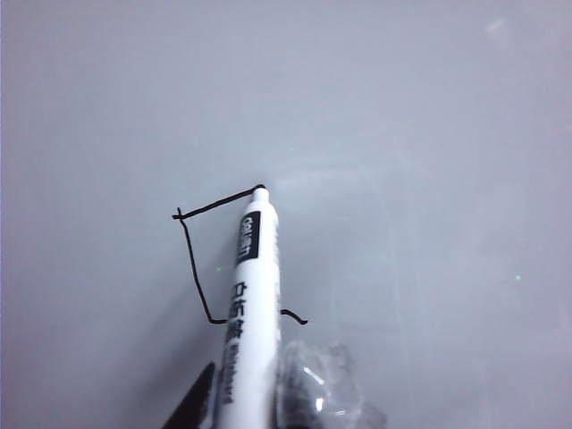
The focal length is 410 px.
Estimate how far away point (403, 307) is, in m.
0.176
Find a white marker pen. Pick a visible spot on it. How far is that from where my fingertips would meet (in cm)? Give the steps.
Where the fingertips would meet: at (253, 371), depth ~ 9.6 cm
White marker pen: at (245, 401), depth ~ 8.3 cm
Ahead = object depth - fingertip depth = 8.3 - 9.6 = -1.3 cm
Right of the fingertips ~ 0.0 cm
Down from the fingertips ~ 0.1 cm
Total distance = sqrt(ahead**2 + right**2 + down**2) = sqrt((-1.3)**2 + 0.0**2 + 0.1**2) = 1.3 cm
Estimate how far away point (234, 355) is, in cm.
9.5
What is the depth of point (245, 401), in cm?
8.3
